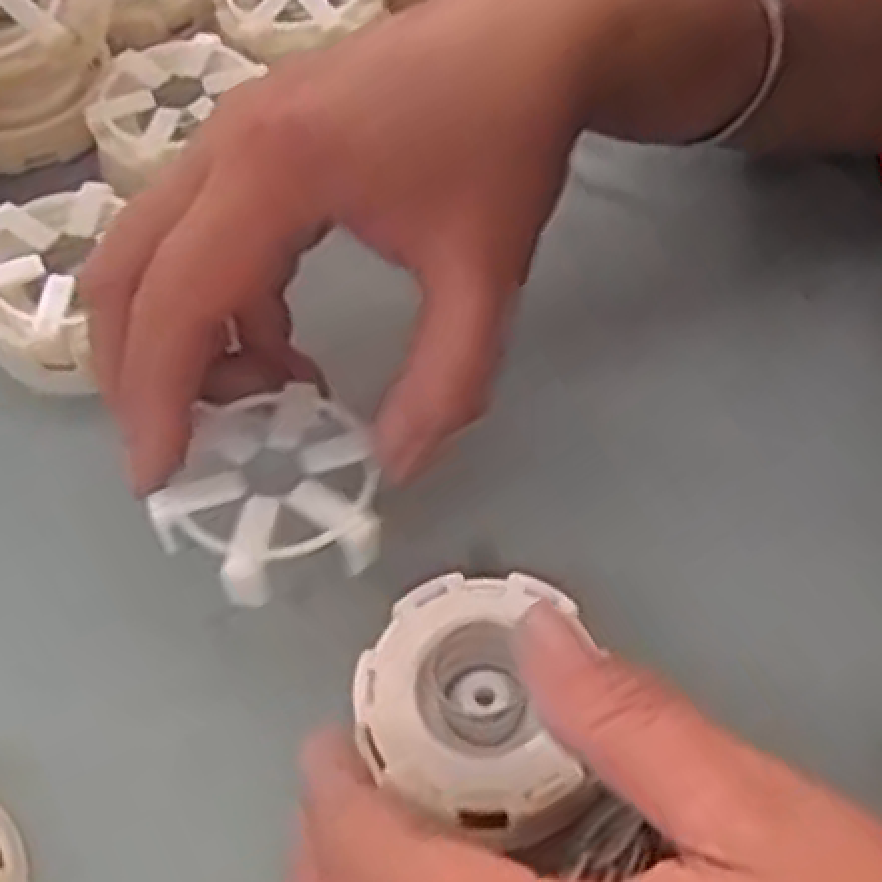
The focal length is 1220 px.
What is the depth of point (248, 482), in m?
0.30
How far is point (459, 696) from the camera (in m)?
0.28
